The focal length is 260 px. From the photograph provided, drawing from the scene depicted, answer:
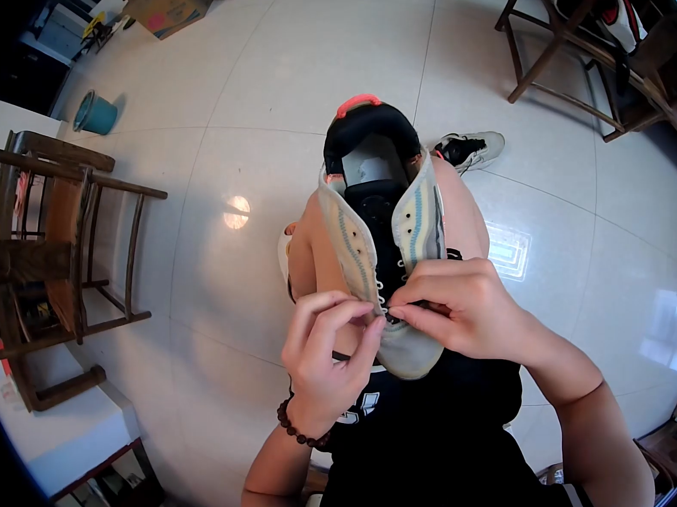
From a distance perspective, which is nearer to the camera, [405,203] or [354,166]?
[405,203]

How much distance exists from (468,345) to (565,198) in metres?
0.883

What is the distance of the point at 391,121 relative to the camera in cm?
18.2

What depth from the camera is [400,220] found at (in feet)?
0.693

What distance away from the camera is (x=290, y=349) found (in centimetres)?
21.5

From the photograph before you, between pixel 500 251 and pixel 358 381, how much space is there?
2.309ft

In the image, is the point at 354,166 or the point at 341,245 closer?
the point at 341,245

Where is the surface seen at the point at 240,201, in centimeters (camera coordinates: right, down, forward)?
(-34.0, -17.4, 85.2)

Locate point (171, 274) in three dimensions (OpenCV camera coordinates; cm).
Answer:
(-69.3, 8.7, 92.8)

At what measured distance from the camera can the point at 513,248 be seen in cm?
70.8

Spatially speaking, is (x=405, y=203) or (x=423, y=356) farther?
(x=423, y=356)

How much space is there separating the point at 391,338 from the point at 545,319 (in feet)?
2.676

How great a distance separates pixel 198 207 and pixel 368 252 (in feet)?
2.959

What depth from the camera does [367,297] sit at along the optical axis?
0.232m

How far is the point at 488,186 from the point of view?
712 millimetres

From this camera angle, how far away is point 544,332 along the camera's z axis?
0.205 metres

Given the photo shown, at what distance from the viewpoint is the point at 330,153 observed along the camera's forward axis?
20.3 centimetres

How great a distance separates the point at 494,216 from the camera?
71.1cm

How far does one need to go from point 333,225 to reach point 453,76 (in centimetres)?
87.8

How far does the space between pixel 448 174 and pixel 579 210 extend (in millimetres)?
829

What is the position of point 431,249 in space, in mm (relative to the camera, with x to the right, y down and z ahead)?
(85, -4, 233)
